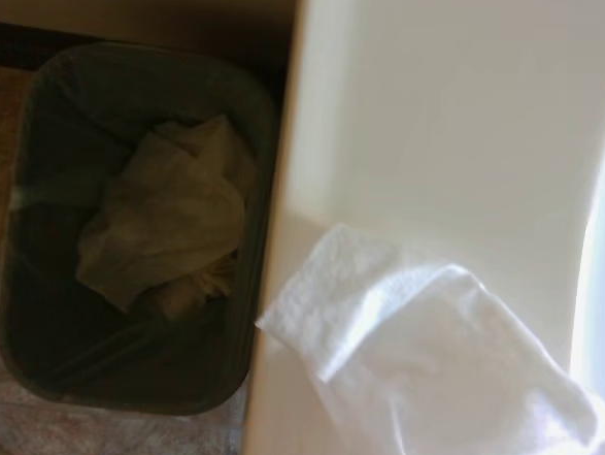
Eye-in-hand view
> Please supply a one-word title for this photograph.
Disposal
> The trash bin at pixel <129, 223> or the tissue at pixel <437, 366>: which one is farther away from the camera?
the trash bin
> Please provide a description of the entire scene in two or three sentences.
The photo looks down on a dark, lined trash bin standing on the floor, with crumpled pale material inside it. To the right is a smooth white surface, with a thin, crumpled white sheet resembling tissue or a paper towel at the lower right.
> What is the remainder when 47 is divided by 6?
The remainder is 5.
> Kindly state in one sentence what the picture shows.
The picture shows a dark waste bin containing crumpled pale material beside a smooth white surface, with a thin white sheet in the foreground.
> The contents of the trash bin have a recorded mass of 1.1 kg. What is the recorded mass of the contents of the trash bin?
1.1 kg
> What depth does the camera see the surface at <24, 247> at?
654 millimeters
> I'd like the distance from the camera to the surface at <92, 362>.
697 millimeters
